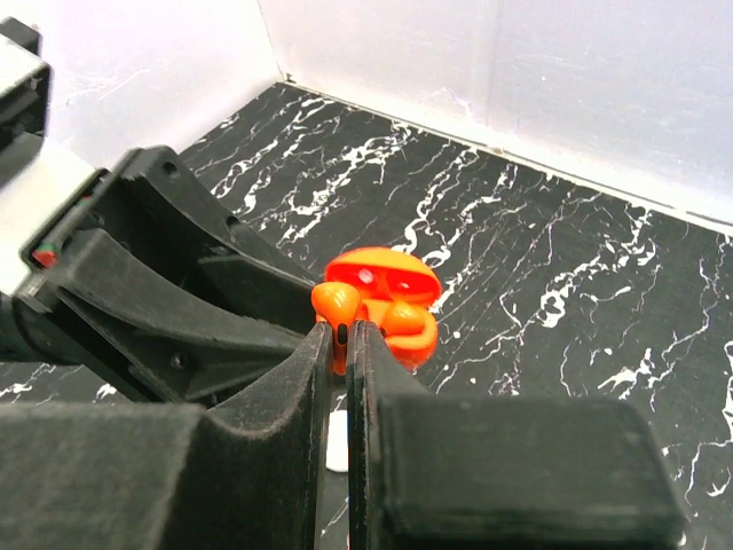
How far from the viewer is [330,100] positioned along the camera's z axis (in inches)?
27.97

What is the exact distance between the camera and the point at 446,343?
0.432 meters

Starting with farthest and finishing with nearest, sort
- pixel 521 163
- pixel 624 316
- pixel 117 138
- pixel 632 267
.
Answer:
pixel 117 138 > pixel 521 163 > pixel 632 267 > pixel 624 316

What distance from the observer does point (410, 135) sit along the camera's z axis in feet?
2.069

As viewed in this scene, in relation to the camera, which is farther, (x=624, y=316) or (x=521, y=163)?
(x=521, y=163)

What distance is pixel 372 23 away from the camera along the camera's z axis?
0.604 meters

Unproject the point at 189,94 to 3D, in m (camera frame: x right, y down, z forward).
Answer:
(-0.270, -0.280, 0.679)

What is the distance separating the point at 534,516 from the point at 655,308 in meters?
0.476

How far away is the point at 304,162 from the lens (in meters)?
0.625

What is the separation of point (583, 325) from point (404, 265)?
31.4 centimetres

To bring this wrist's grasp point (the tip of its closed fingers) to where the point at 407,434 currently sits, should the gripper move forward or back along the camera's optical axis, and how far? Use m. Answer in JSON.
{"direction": "back", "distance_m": 0.113}

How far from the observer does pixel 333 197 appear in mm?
574

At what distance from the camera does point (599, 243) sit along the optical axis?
47.9 centimetres

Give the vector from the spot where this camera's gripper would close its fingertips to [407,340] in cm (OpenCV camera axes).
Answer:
(2.4, 0.7, 2.6)

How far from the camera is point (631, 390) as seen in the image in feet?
1.255

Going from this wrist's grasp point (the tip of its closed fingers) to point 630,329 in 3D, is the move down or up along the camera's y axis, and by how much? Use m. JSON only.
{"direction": "down", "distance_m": 0.030}

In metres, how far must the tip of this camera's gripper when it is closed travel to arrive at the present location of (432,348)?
0.047

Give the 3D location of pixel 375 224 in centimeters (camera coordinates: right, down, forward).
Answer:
(0.9, -6.6, 53.7)

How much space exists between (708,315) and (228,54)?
0.722 metres

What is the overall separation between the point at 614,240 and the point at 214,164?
0.528 m

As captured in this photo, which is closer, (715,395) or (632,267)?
(715,395)

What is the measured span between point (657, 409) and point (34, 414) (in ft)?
1.446

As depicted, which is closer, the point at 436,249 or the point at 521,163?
the point at 436,249

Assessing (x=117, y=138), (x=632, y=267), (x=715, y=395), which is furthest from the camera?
(x=117, y=138)

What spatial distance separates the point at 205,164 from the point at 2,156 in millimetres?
534

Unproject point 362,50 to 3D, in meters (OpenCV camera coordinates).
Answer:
(-0.007, -0.329, 0.647)

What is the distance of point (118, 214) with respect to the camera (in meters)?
0.166
